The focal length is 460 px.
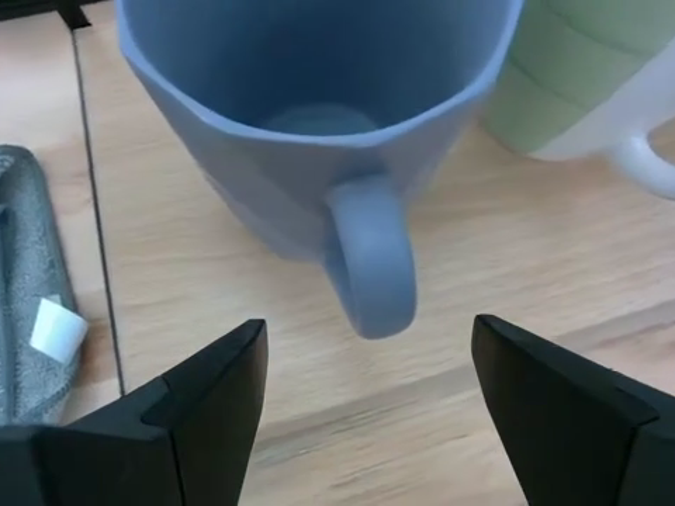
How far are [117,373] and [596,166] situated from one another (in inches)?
10.45

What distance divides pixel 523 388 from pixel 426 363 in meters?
0.131

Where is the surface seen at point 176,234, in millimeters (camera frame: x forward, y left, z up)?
(225, 80, 9)

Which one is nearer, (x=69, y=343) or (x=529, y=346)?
(x=529, y=346)

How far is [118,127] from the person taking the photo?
243 millimetres

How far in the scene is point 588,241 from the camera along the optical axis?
23.6 centimetres

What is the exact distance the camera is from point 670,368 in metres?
0.218

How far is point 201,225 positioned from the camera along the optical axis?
0.744ft

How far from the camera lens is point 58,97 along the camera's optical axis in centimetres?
24.9

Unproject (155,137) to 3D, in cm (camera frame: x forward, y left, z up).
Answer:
(24.1, 9.7, 6.2)

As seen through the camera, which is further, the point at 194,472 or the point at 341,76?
the point at 341,76

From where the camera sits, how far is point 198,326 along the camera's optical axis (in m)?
0.211

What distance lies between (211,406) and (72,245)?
0.192 m

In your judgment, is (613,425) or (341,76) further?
(341,76)

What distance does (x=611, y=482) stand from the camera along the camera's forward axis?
0.203 feet

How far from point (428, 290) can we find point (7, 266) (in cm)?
20.1

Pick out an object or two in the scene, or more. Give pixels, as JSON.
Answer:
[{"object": "blue-grey mug", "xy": [310, 127]}]

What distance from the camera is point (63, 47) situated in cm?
25.9
